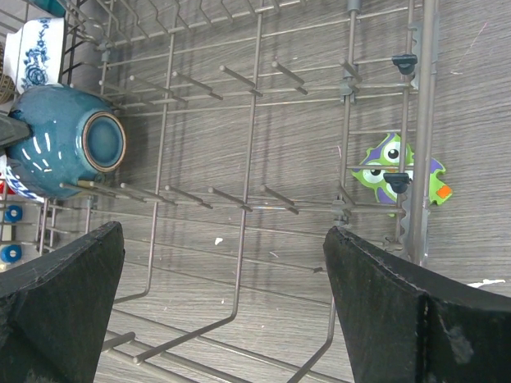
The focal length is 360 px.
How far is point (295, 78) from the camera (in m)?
0.35
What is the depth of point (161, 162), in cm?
43.3
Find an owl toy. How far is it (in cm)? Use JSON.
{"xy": [383, 155], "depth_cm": 29.1}
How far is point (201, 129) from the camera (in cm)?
40.8
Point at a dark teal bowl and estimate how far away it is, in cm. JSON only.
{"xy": [74, 149], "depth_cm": 32.8}
